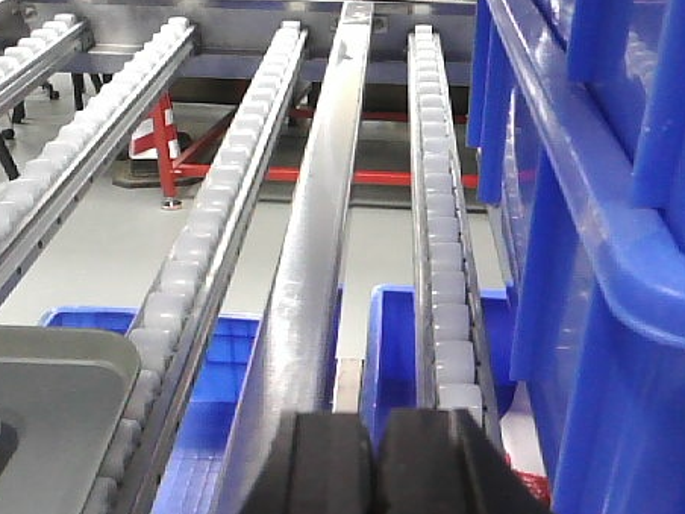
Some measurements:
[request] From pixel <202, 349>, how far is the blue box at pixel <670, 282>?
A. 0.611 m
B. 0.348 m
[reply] B. 0.348 m
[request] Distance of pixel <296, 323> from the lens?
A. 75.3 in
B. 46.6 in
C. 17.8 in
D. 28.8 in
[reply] C. 17.8 in
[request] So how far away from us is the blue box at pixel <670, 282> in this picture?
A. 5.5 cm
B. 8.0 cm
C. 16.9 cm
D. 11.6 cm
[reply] C. 16.9 cm
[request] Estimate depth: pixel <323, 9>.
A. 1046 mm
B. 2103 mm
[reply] A. 1046 mm
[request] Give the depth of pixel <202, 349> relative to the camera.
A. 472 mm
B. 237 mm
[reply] A. 472 mm
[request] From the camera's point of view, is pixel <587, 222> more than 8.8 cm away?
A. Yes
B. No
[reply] A. Yes
